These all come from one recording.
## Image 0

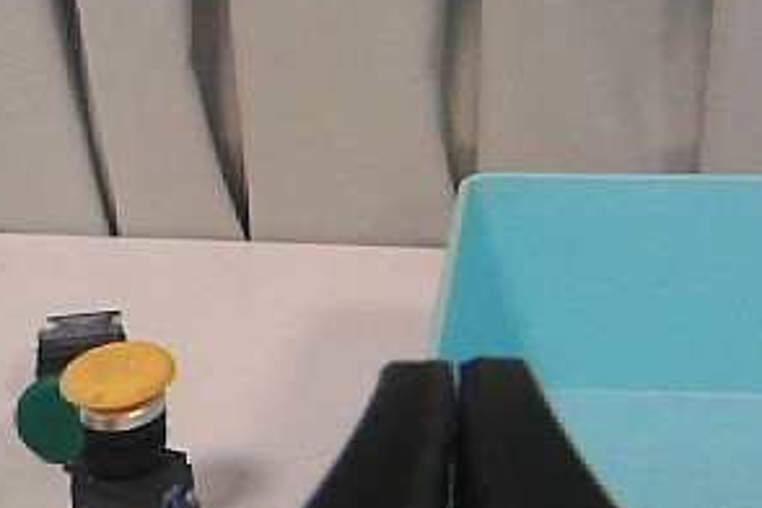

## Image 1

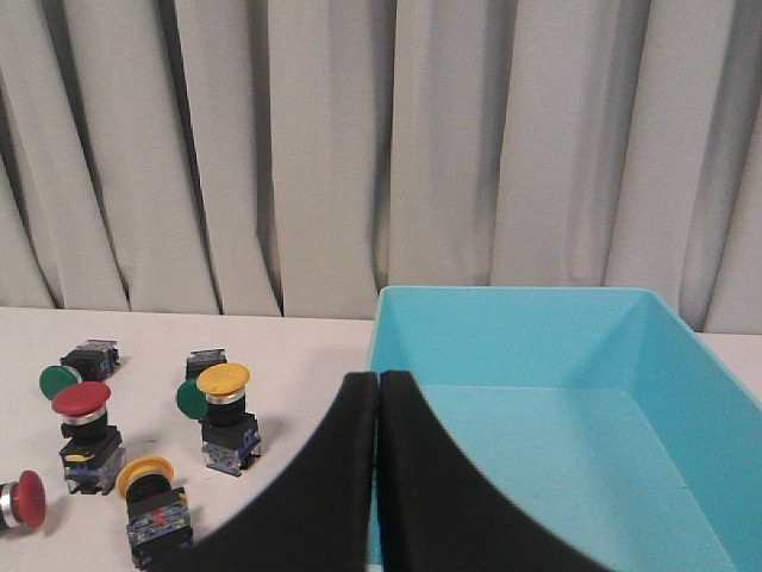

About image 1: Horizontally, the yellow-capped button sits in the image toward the left.
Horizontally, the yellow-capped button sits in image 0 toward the left.
